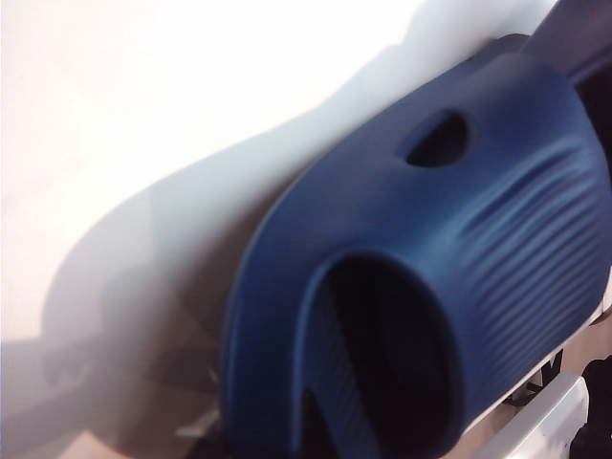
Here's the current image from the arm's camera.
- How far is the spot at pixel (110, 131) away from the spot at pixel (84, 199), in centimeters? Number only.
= 1.9
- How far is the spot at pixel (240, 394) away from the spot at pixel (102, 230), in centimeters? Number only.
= 6.0
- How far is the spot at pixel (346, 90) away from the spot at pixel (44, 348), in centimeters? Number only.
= 13.2
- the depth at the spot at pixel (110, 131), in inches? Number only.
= 4.5
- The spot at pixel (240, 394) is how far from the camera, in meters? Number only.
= 0.088
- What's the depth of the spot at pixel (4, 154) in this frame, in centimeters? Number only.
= 9.9
